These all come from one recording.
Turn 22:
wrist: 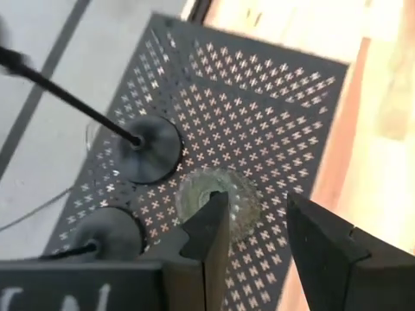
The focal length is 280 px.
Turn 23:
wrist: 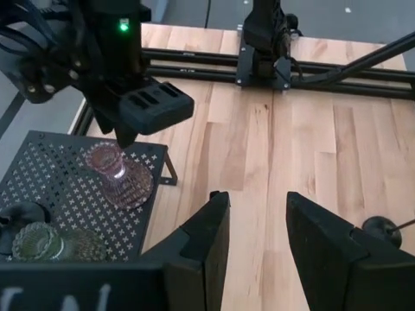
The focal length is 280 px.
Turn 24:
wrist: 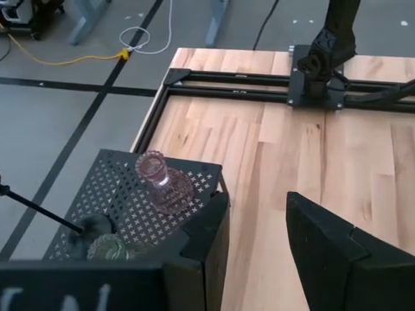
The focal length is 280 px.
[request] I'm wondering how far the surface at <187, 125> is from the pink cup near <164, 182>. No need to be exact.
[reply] 32 cm
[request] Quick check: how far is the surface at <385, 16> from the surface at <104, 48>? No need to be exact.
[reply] 222 cm
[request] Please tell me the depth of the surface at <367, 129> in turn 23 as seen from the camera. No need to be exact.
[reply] 58 cm
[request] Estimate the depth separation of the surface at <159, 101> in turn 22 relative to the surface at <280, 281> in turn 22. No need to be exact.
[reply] 6 cm
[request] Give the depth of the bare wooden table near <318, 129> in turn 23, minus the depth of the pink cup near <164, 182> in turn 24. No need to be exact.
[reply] 21 cm
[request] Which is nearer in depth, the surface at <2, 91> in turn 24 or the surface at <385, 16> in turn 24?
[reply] The surface at <385, 16> in turn 24
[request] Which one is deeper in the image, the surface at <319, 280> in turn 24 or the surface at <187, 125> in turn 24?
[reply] The surface at <187, 125> in turn 24
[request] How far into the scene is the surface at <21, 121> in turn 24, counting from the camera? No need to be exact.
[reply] 213 cm
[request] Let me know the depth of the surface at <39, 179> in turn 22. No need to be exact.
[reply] 145 cm
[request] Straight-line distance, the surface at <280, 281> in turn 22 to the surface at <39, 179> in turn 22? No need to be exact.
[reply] 150 cm
